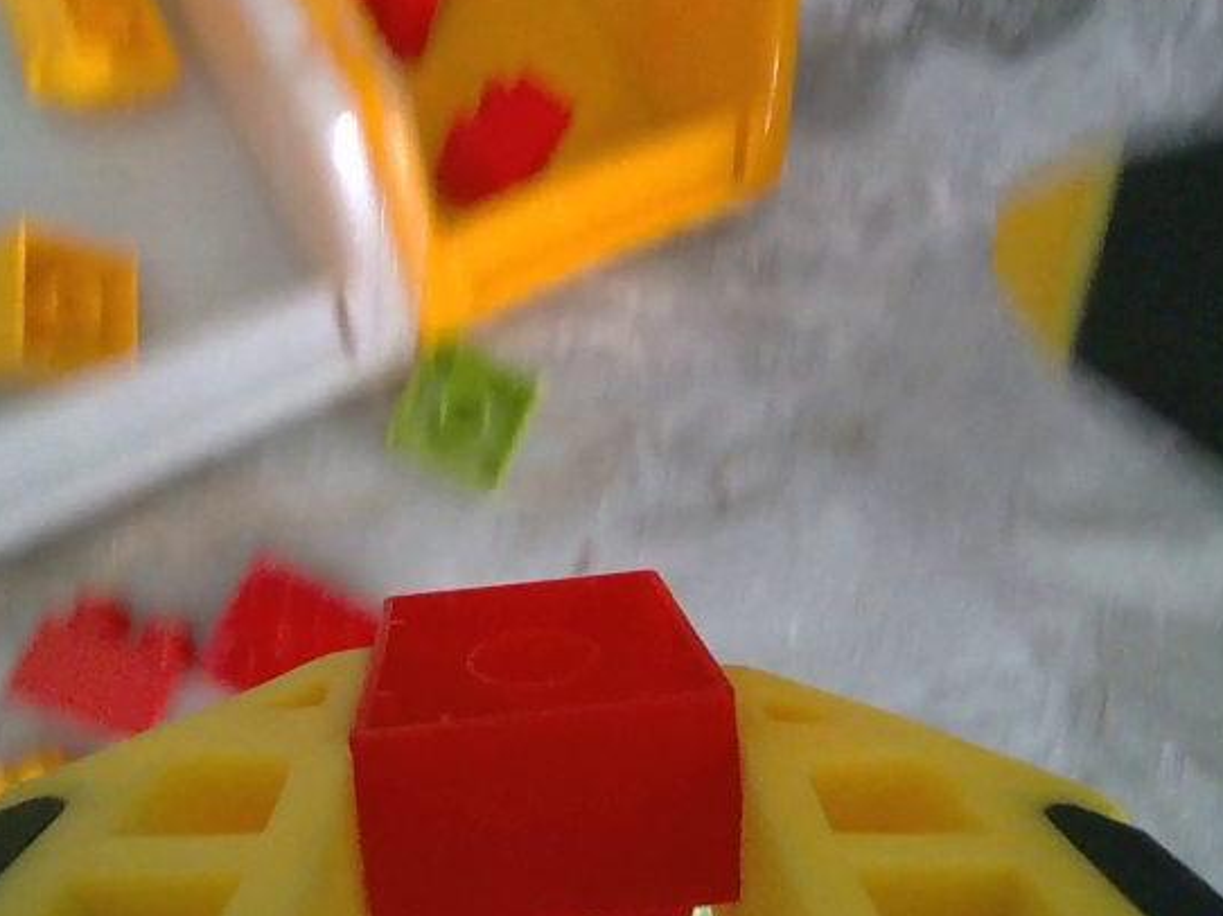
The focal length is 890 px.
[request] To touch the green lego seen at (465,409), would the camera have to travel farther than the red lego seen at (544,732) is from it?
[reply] Yes.
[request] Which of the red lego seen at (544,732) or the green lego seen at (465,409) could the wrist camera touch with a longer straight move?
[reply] The green lego.
